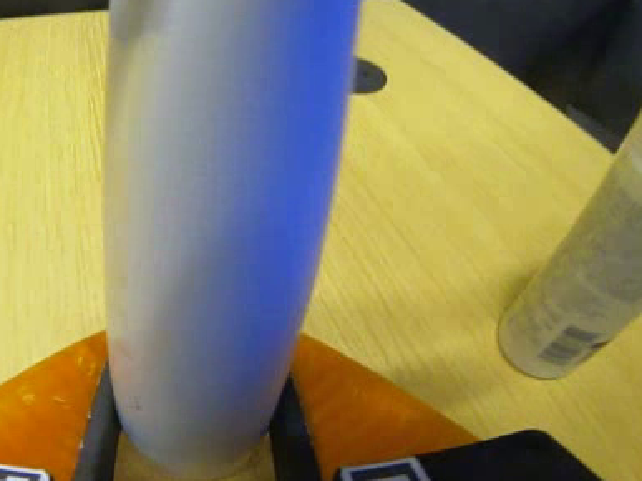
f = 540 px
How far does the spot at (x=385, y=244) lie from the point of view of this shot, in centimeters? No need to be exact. Close to 23 centimeters.
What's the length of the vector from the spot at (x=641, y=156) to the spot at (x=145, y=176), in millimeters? I'd say 126 millimeters.
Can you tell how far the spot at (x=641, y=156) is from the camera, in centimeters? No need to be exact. Roughly 12 centimeters.
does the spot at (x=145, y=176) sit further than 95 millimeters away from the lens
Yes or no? No.
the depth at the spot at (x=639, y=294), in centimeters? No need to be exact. Maybe 15 centimeters.
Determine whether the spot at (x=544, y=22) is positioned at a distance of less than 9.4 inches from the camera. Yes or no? No.
